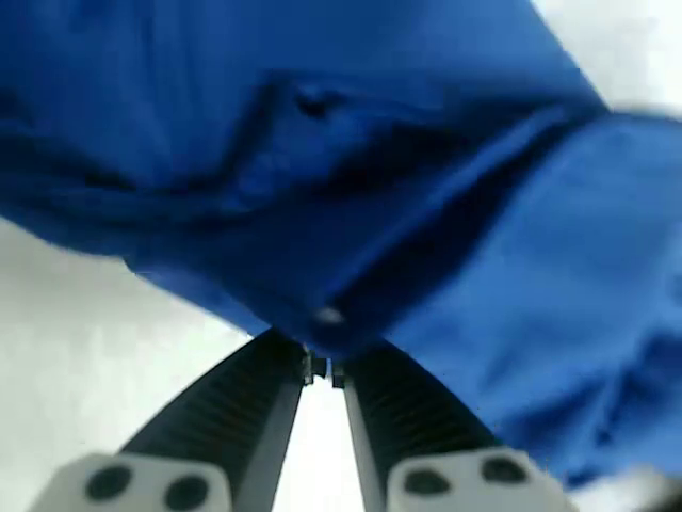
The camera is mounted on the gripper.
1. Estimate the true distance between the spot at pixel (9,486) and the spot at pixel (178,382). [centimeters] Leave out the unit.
9.4
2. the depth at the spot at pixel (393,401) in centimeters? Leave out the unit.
9.8
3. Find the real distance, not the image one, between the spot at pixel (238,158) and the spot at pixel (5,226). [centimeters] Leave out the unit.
7.8
